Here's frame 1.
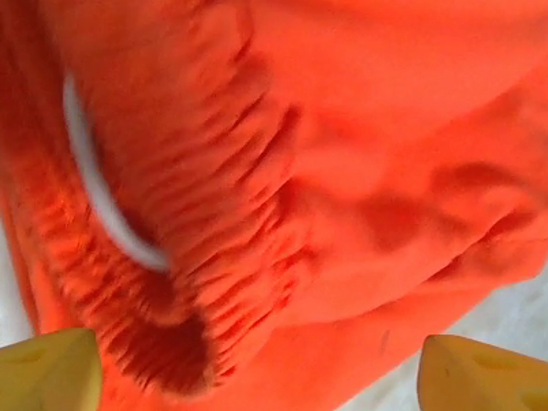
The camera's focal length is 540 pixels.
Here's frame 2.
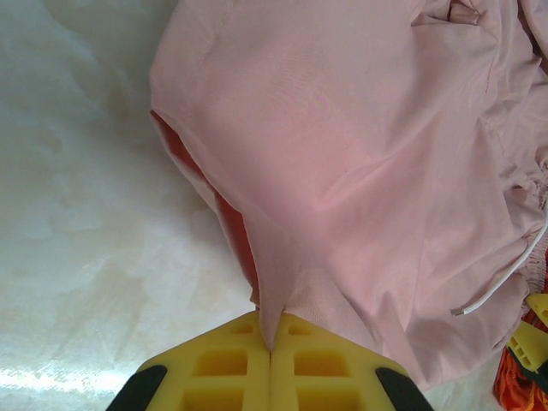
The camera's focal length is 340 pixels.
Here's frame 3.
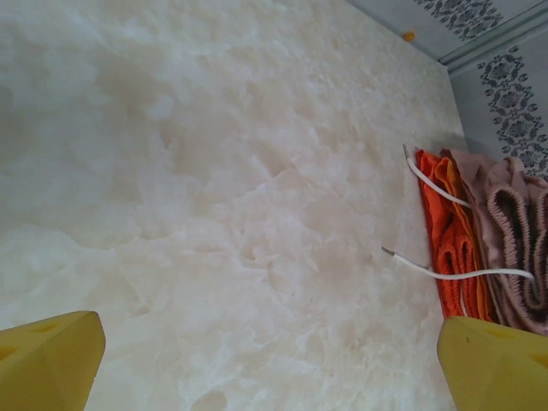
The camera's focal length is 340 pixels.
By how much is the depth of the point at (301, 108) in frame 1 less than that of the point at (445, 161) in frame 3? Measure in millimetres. 315 mm
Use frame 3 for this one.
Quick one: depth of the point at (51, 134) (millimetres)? 187 mm
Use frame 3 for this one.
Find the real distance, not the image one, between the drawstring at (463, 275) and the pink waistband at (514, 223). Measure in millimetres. 84 mm
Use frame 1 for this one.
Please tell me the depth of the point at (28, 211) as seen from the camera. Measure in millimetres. 127 mm
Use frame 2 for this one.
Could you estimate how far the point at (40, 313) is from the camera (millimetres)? 135 mm
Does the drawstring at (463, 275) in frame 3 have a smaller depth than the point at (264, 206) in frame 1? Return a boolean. False
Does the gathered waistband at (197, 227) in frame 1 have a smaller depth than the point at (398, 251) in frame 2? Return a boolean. True
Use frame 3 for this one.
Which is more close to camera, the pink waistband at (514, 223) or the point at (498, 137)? The pink waistband at (514, 223)
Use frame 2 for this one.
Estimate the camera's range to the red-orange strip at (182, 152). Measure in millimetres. 150 mm
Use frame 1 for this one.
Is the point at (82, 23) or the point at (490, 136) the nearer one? The point at (82, 23)
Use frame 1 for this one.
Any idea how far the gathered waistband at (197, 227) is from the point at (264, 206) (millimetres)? 17 mm
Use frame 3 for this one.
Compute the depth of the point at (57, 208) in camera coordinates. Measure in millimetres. 180 mm
